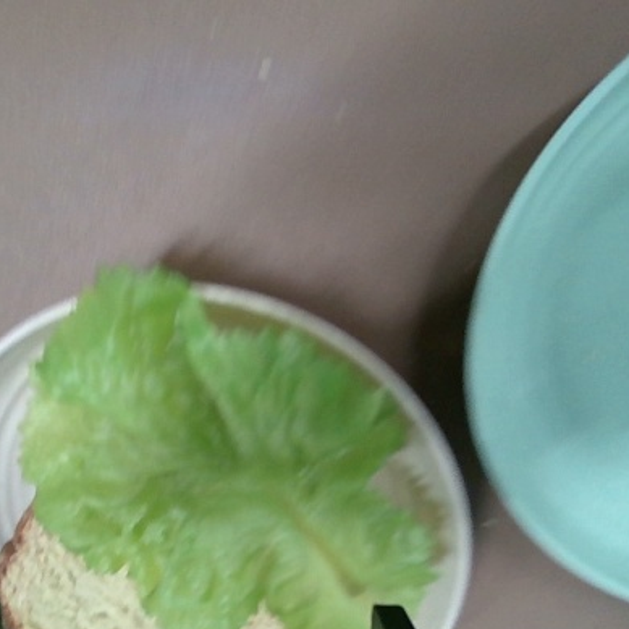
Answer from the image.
Considering only the image's vertical axis, the way the bread slice lies from the lettuce leaf is down.
The side of the image the bread slice must move toward to reach the lettuce leaf is the right.
